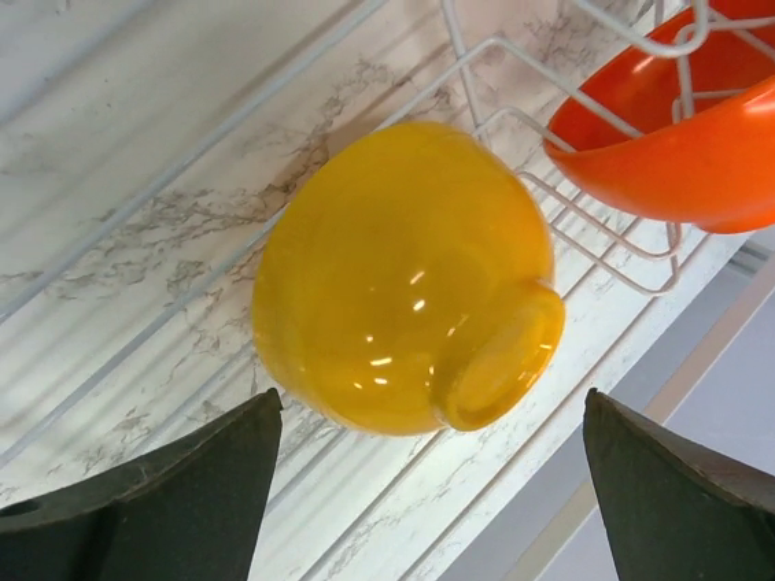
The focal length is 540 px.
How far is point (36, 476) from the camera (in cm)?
16.8
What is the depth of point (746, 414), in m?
0.59
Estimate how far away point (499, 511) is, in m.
0.53
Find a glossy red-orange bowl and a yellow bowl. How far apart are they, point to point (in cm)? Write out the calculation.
Glossy red-orange bowl: at (760, 151), depth ≈ 13.2 cm
Yellow bowl: at (409, 311), depth ≈ 13.9 cm
Gap across the image ≈ 9.6 cm
Depth gap = 13.9 - 13.2 = 0.7 cm
Distance = sqrt(gap across the image^2 + depth gap^2) = sqrt(9.6^2 + 0.7^2) = 9.6 cm
